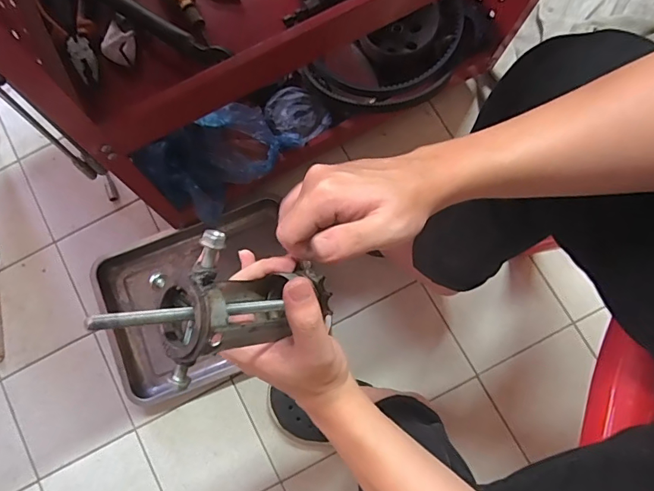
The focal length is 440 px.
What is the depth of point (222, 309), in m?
0.236
